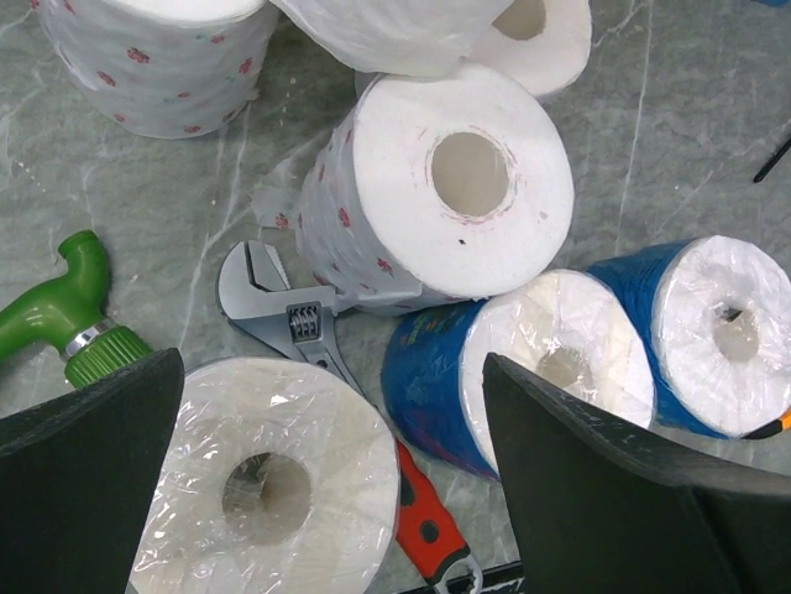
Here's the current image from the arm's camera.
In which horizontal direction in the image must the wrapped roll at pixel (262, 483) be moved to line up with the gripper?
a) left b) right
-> b
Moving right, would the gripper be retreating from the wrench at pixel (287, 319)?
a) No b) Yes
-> b
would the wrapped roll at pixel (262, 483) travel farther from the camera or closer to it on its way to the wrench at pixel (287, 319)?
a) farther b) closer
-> a
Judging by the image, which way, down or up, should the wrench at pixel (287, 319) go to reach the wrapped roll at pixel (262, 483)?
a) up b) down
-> b
